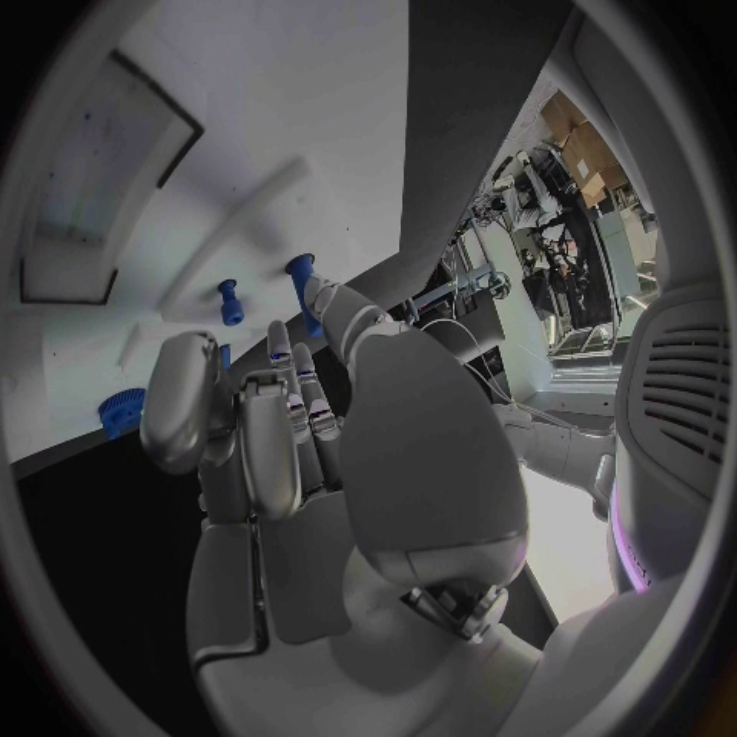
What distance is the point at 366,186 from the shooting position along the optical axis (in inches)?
4.12

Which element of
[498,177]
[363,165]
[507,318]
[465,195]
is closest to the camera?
[363,165]

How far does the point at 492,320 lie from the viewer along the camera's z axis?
1338 millimetres

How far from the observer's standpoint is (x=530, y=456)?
33.4 centimetres

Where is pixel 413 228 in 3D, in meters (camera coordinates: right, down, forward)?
(0.052, -0.114, 0.189)

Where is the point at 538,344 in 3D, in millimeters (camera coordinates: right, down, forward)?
(2853, -294, 2649)

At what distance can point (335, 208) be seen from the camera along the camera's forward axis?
0.108 m

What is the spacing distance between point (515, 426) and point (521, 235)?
3140 mm

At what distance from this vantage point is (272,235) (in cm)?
9.5

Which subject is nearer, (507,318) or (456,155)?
(456,155)

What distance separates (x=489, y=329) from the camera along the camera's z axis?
135.5 cm

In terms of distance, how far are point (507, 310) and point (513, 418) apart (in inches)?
125.52

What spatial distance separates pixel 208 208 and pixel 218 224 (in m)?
0.010

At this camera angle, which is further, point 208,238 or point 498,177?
point 498,177

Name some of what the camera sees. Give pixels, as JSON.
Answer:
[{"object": "board", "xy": [277, 92]}]

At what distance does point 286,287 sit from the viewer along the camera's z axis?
0.521ft

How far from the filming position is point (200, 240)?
72mm

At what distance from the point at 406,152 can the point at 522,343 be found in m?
3.692
